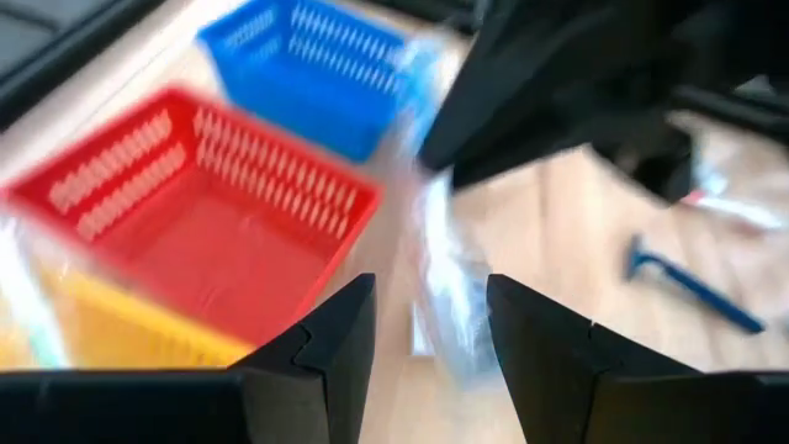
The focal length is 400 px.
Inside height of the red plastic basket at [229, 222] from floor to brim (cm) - 5.5 cm
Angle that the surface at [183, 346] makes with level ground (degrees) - 80 deg
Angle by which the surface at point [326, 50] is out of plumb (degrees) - 18 deg
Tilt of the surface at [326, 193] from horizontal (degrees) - 77 deg
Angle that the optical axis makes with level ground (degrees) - 53 deg
